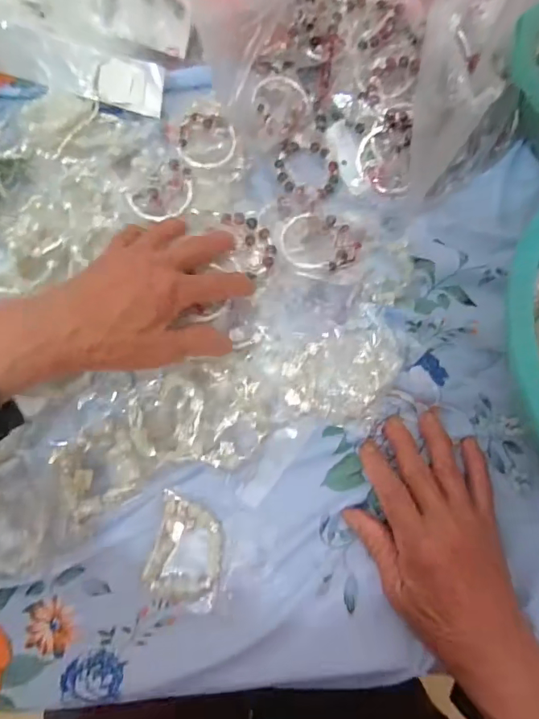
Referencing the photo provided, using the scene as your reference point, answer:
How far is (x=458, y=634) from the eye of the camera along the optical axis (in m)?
0.268

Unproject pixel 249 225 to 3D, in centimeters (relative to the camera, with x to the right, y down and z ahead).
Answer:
(-1.6, -11.1, 38.6)

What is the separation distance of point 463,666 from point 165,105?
505 millimetres

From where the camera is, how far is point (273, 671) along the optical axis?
0.988 ft

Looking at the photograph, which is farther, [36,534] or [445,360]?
[445,360]

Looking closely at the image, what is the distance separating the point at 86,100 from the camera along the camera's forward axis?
18.12 inches

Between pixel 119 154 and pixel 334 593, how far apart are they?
41.0cm

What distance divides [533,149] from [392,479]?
0.356m

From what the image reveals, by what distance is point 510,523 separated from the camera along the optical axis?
12.59 inches

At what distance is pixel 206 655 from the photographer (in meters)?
0.297

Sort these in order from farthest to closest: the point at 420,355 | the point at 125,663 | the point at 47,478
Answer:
the point at 420,355
the point at 47,478
the point at 125,663

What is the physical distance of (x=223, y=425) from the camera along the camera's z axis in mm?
323

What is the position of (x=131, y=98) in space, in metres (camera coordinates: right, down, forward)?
(-0.133, -0.251, 0.448)

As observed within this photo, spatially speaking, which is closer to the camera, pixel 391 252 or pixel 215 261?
pixel 215 261

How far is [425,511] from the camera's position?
29.9 centimetres

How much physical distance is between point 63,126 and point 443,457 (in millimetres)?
424

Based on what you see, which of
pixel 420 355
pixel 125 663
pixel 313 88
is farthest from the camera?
pixel 313 88

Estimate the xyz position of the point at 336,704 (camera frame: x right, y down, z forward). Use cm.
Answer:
(6.6, 34.1, 45.9)

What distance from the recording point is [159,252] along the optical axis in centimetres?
31.7

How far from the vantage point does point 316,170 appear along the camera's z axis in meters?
0.440

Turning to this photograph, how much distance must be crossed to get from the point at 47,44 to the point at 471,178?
16.64 inches

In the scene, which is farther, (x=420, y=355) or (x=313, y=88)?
(x=313, y=88)

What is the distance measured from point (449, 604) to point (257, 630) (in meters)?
0.122
